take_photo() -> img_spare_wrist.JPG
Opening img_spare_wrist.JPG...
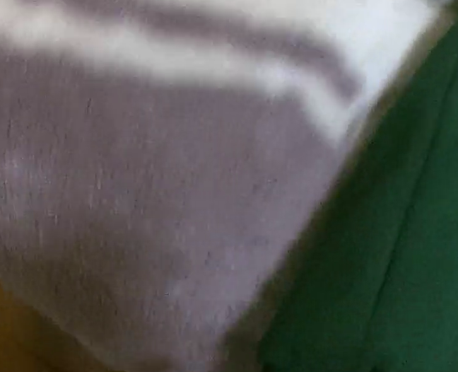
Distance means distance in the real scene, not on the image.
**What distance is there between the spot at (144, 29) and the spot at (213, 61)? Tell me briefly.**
It's about 32 millimetres.

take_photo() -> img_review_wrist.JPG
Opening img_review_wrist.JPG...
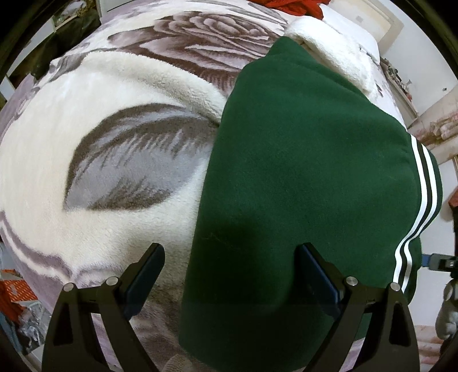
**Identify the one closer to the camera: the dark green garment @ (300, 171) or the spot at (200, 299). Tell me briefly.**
It's the spot at (200, 299).

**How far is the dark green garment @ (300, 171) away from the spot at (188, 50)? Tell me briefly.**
~258 millimetres

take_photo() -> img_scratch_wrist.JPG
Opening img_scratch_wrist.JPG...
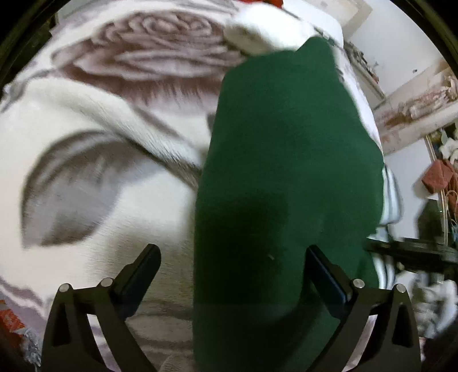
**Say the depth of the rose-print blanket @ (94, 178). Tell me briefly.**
About 140 millimetres from the camera.

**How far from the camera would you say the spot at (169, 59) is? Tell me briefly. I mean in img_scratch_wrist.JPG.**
Around 196 millimetres.

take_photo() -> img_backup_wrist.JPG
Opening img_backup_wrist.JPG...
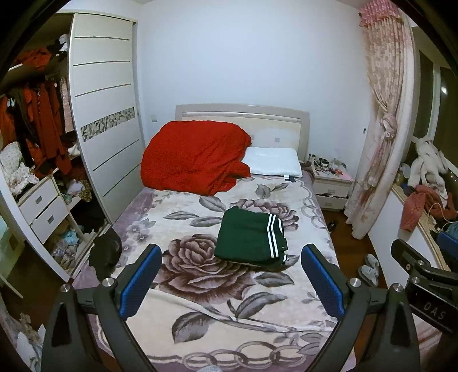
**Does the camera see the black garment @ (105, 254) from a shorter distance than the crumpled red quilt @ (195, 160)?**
Yes

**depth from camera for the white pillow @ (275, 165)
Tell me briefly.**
That's 1391 millimetres.

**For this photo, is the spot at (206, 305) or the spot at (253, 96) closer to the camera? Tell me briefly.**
Pretty sure it's the spot at (206, 305).

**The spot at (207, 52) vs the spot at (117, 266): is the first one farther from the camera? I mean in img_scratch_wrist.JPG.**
Yes

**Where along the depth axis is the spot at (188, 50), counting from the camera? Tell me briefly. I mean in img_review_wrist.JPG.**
Its depth is about 204 millimetres.

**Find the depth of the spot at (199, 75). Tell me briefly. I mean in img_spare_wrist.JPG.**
It's about 144 millimetres away.

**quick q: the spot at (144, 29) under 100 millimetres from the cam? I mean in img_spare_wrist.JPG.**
No

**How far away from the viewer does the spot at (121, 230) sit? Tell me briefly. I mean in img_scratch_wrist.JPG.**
Roughly 143 millimetres from the viewpoint.

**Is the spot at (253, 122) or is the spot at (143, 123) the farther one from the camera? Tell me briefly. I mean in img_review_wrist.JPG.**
The spot at (143, 123), by depth.

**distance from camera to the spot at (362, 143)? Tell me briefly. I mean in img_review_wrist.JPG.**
141 millimetres or so.

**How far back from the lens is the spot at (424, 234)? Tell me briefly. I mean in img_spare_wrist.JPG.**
Around 119 millimetres.

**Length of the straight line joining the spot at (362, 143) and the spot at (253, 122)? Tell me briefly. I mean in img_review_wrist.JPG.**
Straight line: 124 millimetres.

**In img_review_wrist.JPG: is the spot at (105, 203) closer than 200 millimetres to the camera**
Yes

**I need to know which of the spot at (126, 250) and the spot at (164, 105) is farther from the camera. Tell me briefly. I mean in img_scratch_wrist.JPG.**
The spot at (164, 105) is more distant.

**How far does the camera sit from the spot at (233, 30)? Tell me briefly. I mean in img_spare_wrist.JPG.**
Roughly 145 millimetres.

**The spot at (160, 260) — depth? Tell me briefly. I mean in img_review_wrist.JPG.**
That's 103 millimetres.

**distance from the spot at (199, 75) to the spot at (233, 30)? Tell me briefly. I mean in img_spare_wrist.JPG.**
Estimated: 23 millimetres.

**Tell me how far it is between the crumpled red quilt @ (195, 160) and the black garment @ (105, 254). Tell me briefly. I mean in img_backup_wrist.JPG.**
I get 846 millimetres.

